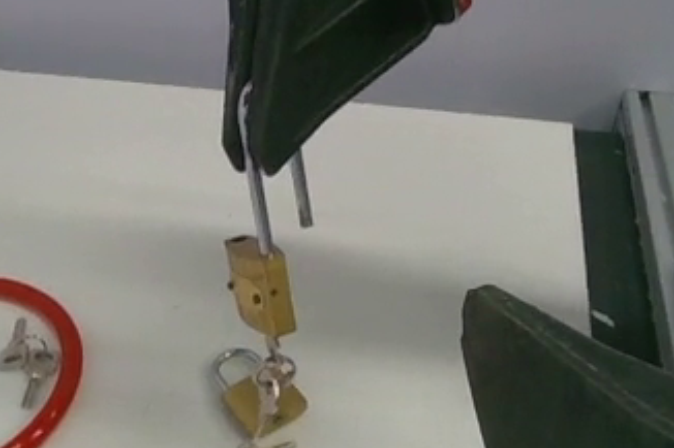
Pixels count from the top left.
From the end effector fingertips to the small brass padlock at (257, 283) it is 9.9 cm.
